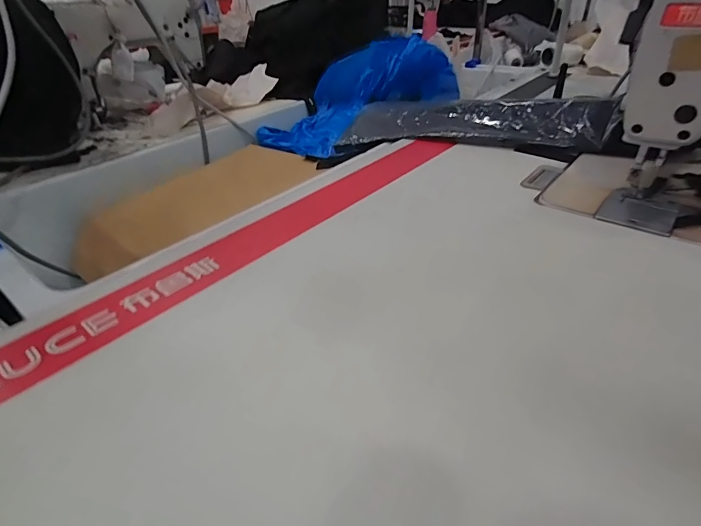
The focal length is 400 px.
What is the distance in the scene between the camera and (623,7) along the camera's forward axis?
3.279 ft

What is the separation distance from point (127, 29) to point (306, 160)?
50.9 cm

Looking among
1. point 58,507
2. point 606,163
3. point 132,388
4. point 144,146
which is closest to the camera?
point 58,507

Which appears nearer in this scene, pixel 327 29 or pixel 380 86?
pixel 380 86

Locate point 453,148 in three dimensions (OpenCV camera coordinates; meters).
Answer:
(0.145, -0.161, 0.558)

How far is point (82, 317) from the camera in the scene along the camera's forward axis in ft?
1.026

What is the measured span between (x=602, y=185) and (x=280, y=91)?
72.3 centimetres

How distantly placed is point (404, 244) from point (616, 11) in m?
1.041

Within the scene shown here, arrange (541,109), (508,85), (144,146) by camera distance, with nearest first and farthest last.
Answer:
(541,109) → (144,146) → (508,85)

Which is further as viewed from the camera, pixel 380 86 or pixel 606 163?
pixel 380 86

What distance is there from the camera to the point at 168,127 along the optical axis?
741 millimetres

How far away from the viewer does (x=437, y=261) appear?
0.404 metres

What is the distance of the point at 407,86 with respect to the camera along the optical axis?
2.537 ft

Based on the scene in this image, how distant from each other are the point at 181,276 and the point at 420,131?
41.5 cm

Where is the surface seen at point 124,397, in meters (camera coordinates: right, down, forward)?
(-0.144, 0.086, 0.259)

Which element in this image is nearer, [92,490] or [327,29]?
[92,490]

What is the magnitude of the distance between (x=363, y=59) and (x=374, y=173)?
0.402 m

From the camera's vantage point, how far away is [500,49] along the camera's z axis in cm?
134.7

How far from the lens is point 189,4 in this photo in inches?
35.88

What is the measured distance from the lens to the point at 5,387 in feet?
0.852

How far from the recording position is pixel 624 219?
39.0cm

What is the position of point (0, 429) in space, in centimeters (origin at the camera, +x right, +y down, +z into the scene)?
(-20.5, 9.7, 23.8)

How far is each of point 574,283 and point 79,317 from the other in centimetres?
41.4
